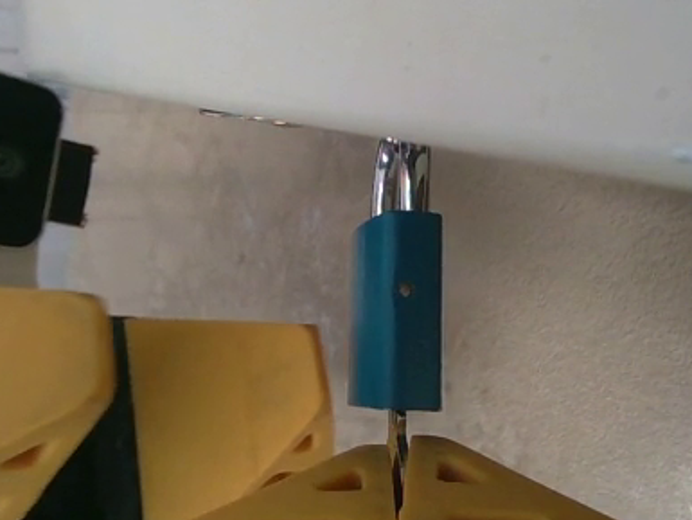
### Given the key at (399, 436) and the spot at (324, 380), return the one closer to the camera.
key at (399, 436)

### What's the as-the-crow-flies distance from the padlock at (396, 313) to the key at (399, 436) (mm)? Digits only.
16

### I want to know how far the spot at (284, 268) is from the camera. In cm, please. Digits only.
24.5

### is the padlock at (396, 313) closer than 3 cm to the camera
No

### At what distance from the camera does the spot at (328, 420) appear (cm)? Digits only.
12.8

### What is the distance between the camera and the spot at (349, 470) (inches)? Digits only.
3.3

